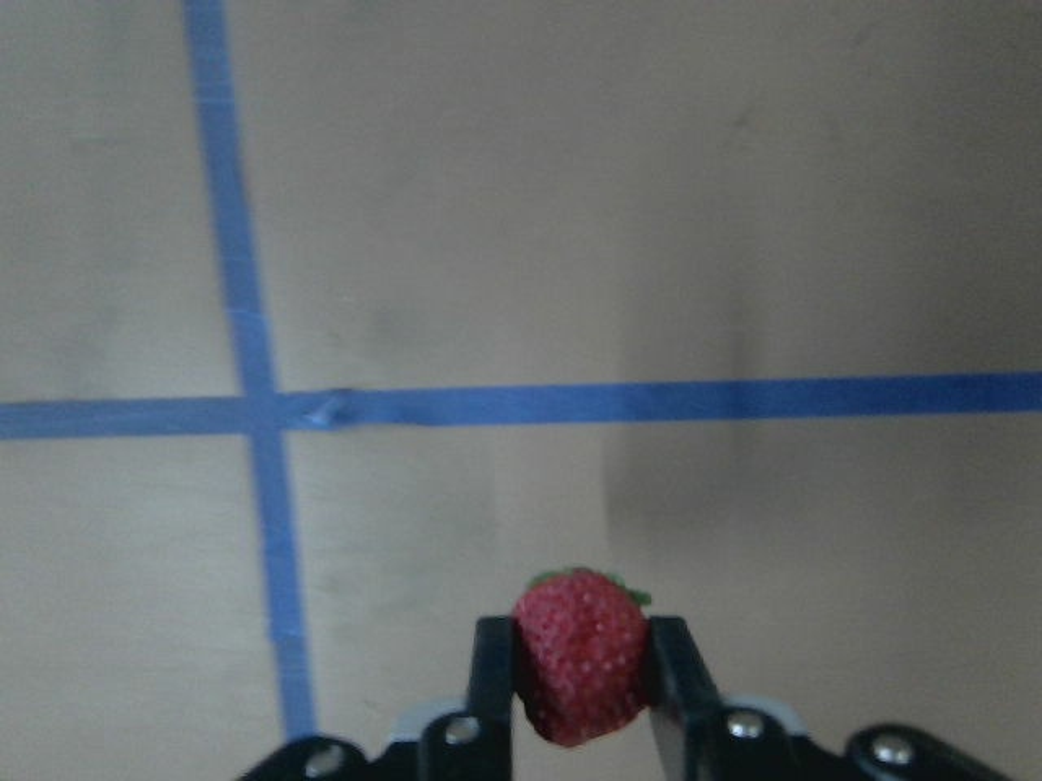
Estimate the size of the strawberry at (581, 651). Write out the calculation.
True span ≈ 3.3 cm
Edges: (581, 568), (581, 742)
Apparent span = 742 - 568 = 174 px
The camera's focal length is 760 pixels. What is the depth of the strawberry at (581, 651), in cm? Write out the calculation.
Distance from the camera = focal length * true span / apparent span = 760 * 3.3 / 174 = 14.4 cm
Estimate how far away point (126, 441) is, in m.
0.197
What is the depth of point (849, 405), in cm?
18.6
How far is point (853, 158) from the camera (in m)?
0.175
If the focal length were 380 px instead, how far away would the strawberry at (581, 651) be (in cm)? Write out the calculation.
Distance from the camera = focal length * true span / apparent span = 380 * 3.3 / 174 = 7.2 cm
